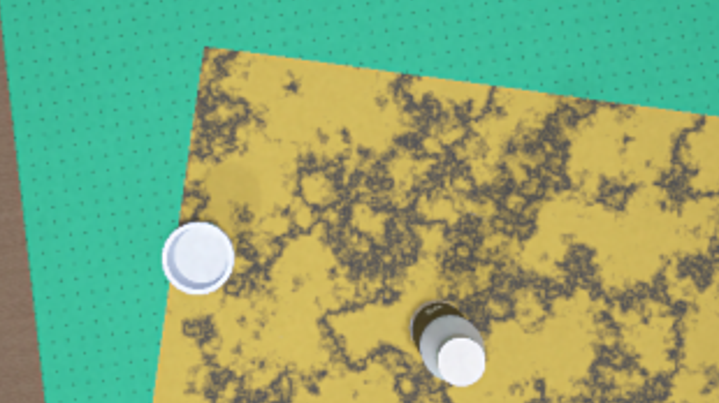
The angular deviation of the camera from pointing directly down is 3°.
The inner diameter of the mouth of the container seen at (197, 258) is 4.6 centimetres.
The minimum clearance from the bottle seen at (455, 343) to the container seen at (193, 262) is 14.0 centimetres.
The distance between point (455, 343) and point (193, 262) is 22.1 centimetres.
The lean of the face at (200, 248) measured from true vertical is 90°.
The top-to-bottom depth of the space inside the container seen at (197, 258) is 2.7 centimetres.
